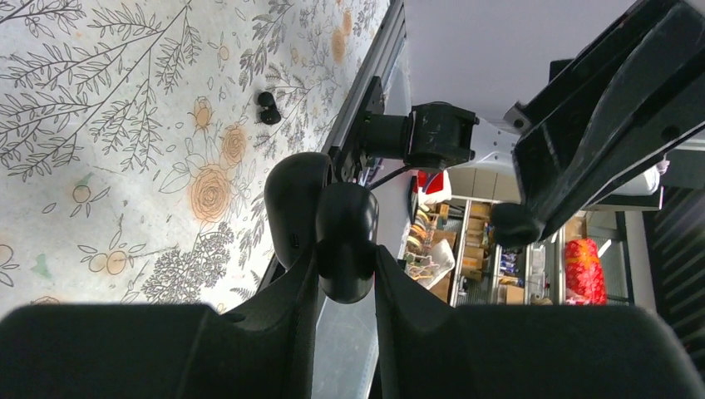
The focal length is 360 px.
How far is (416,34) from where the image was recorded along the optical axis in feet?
2.350

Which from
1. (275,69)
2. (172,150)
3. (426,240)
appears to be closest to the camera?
(172,150)

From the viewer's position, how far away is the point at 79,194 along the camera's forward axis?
0.550 ft

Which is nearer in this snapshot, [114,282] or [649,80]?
[649,80]

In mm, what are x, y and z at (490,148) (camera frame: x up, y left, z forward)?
(71, -178, 463)

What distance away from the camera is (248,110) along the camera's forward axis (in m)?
0.279

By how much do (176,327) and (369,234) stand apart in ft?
0.322

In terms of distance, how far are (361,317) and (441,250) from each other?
2.805 metres

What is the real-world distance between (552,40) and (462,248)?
379.8 cm

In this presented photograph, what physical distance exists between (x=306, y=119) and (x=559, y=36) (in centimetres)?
54.4

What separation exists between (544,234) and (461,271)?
4.272 meters

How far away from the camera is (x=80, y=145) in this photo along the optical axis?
0.543 ft

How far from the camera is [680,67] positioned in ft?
0.535

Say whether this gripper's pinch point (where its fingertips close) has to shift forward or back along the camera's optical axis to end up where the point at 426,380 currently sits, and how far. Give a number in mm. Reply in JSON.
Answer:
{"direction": "back", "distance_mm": 93}

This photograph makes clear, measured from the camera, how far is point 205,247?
254 mm

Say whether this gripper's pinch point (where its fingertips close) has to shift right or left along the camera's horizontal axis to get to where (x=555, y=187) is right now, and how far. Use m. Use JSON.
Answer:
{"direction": "right", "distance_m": 0.098}

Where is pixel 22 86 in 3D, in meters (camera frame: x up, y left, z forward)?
(0.047, 0.133, 0.143)

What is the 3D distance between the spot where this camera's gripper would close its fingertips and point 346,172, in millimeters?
324

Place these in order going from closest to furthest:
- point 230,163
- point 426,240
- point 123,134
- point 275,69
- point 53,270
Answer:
point 53,270
point 123,134
point 230,163
point 275,69
point 426,240

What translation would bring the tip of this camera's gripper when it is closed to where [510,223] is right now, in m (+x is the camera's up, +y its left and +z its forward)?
(0.010, -0.074, 0.014)

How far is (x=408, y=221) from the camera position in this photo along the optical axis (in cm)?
100.0

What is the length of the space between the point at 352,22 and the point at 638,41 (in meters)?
0.347

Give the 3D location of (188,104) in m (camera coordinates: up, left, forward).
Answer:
(0.062, 0.104, 0.223)

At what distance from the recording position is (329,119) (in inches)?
16.81

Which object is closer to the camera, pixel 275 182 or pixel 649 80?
pixel 275 182

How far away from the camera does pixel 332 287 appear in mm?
137

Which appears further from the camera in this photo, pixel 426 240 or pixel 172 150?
pixel 426 240
